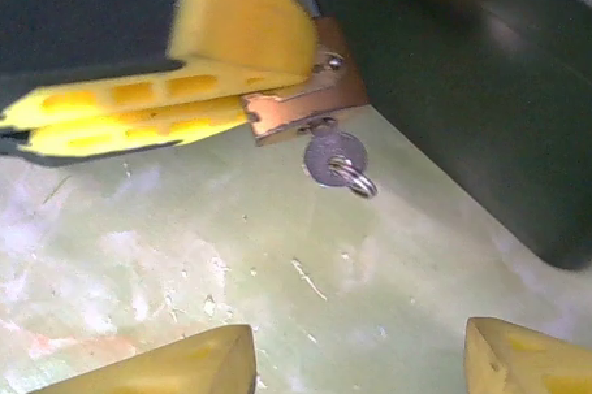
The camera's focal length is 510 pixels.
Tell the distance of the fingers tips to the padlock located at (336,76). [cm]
6.2 centimetres
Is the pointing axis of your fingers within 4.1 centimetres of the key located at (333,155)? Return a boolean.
true
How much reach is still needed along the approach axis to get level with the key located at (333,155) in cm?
3.6 centimetres
